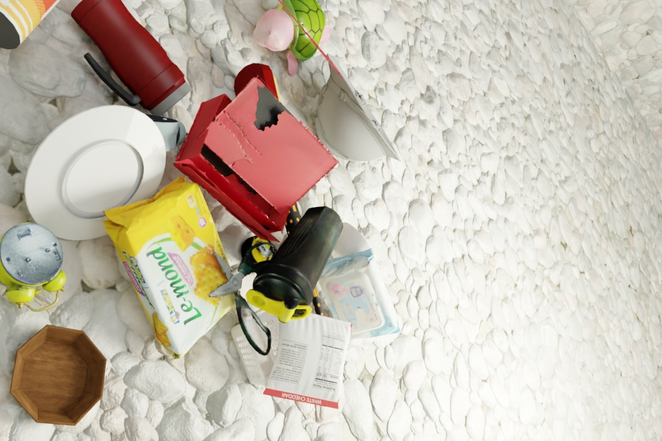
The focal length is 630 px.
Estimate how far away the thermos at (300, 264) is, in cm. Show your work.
Edges: (325, 206), (281, 322)
Physical span parallel to the image plane ≈ 20.1 cm
Span in the image = √((325 − 281)² + (322 − 206)²) = 124 px
Distance from the camera = focal length × physical span / span in the image = 630 × 20.1 / 124 = 102.1 cm
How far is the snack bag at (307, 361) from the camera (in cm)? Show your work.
Edges: (316, 314), (299, 401)
Physical span parallel to the image plane ≈ 14.4 cm
Span in the image = √((316 − 299)² + (401 − 314)²) = 89 px
Distance from the camera = focal length × physical span / span in the image = 630 × 14.4 / 89 = 101.9 cm
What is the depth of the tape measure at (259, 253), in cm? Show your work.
Edges: (254, 236), (254, 272)
Physical span parallel to the image plane ≈ 6.3 cm
Span in the image = 272 − 236 = 36 px
Distance from the camera = focal length × physical span / span in the image = 630 × 6.3 / 36 = 110.2 cm
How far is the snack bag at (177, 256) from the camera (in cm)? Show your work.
Edges: (119, 207), (186, 353)
Physical span parallel to the image plane ≈ 24.0 cm
Span in the image = √((186 − 119)² + (353 − 207)²) = 161 px
Distance from the camera = focal length × physical span / span in the image = 630 × 24.0 / 161 = 93.9 cm
